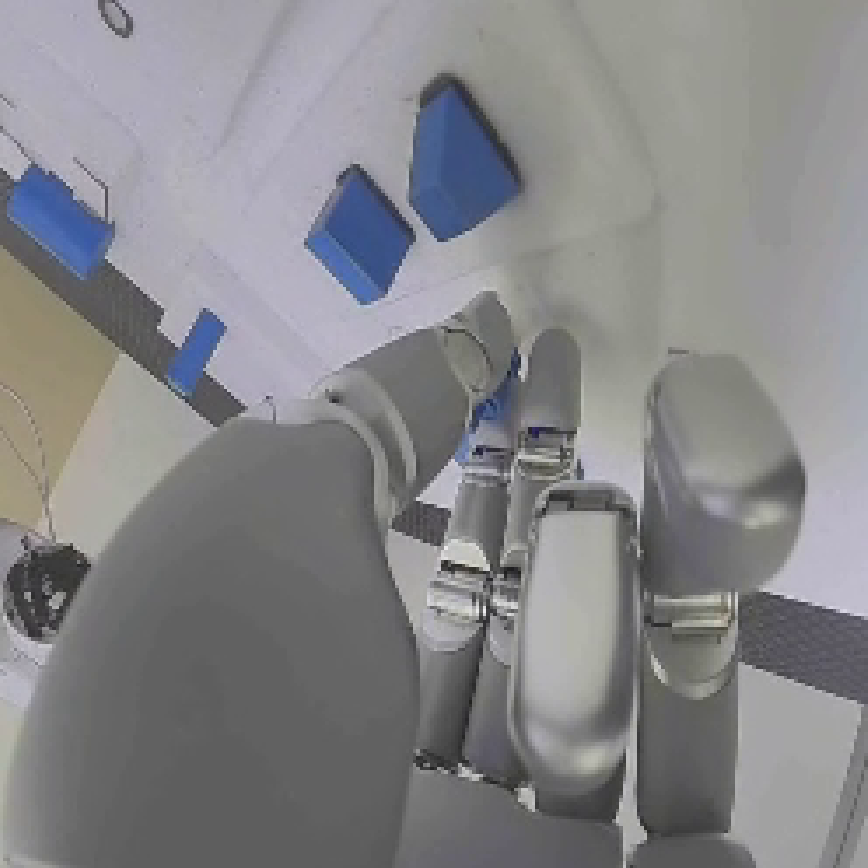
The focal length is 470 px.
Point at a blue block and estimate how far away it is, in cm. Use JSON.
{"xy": [362, 236], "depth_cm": 10.4}
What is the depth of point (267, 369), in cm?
25.6
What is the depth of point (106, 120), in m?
0.142
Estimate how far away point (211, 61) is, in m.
0.094
